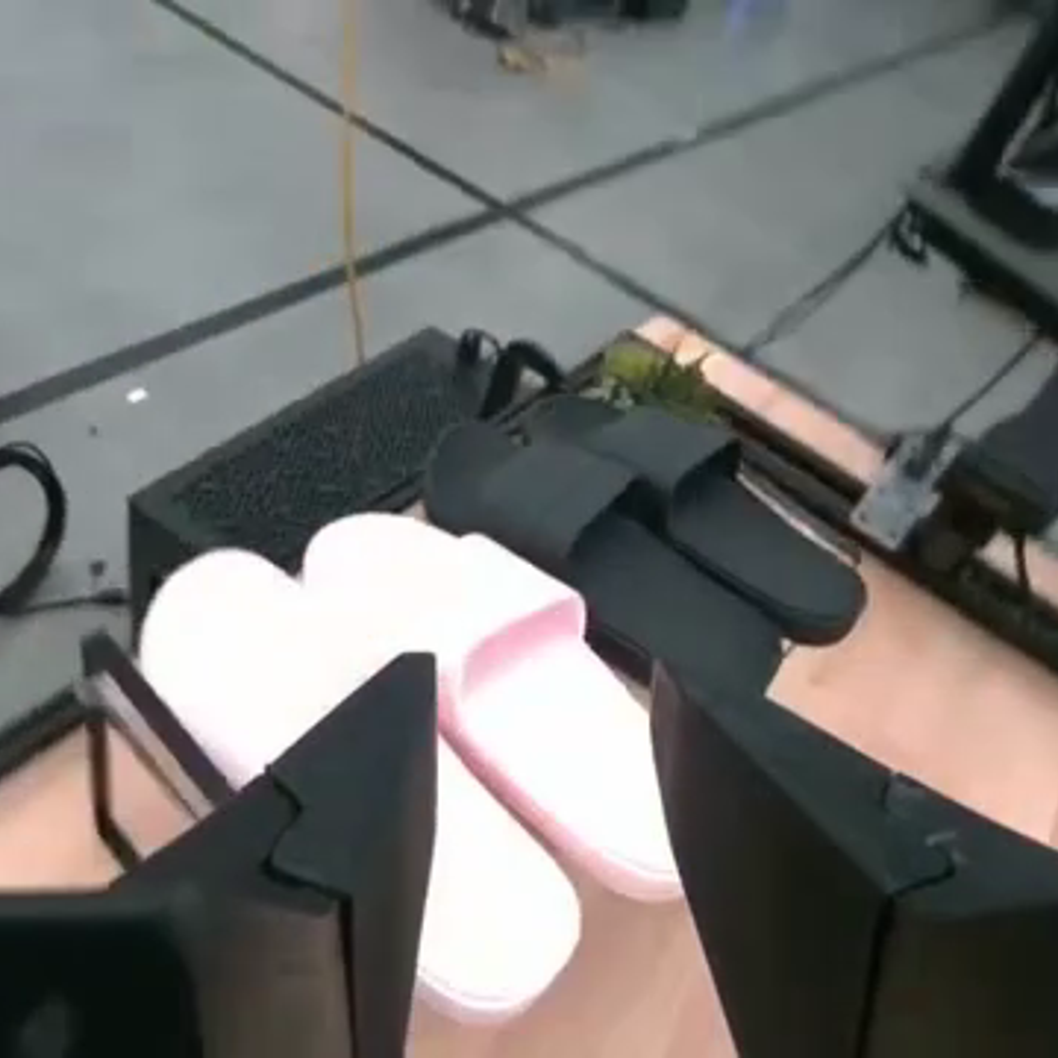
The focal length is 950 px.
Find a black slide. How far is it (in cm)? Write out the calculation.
Location: (524, 495)
Endpoints: (441, 438), (778, 659)
Span in pixels = sqrt((778 - 441)**2 + (659 - 438)**2) = 403 px
Physical span ~ 24.1 cm
Depth = focal length * physical span / span in pixels = 950 * 24.1 / 403 = 56.8 cm
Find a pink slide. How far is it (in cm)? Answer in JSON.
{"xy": [542, 718], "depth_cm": 44.7}
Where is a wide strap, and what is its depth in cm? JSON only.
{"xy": [668, 445], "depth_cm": 57.9}
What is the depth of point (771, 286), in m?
2.884
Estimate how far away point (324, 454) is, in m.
1.181
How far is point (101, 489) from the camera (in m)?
1.824
